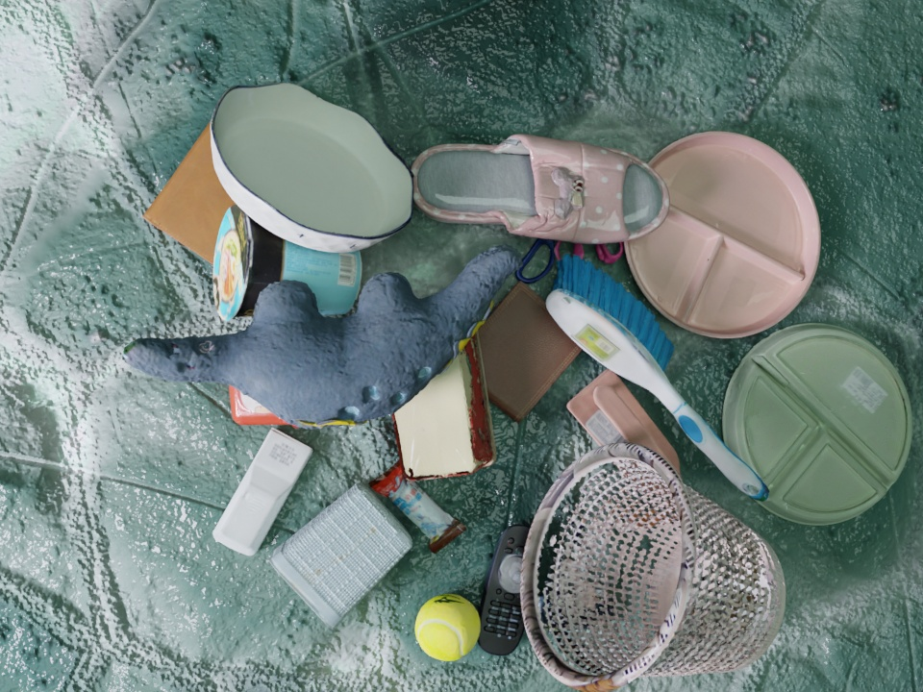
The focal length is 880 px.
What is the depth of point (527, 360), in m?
0.919
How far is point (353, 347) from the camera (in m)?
0.748
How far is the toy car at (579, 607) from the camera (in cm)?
93.1
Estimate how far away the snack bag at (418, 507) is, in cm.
91.3
